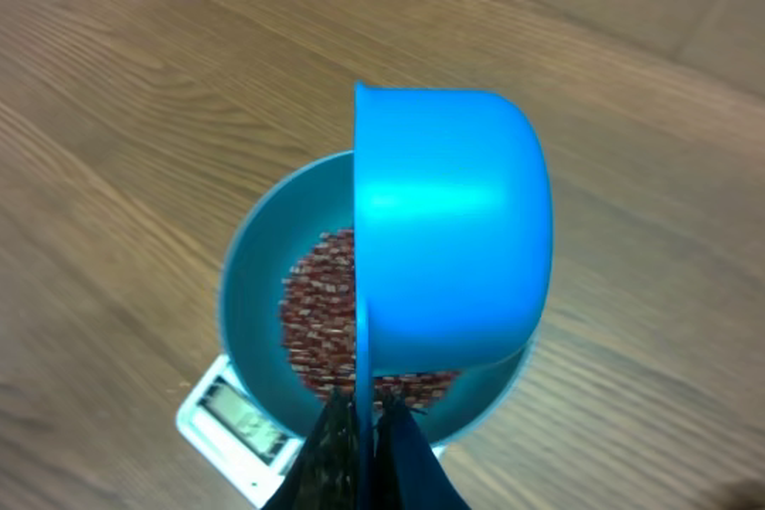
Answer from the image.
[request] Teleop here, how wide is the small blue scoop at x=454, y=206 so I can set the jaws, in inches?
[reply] Probably around 1.7 in.
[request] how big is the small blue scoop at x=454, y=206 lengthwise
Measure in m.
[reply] I'd put the small blue scoop at x=454, y=206 at 0.067 m.
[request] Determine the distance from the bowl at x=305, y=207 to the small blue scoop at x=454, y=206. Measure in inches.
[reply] The distance is about 8.0 in.
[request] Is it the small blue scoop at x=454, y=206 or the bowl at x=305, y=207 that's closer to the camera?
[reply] The small blue scoop is nearer.
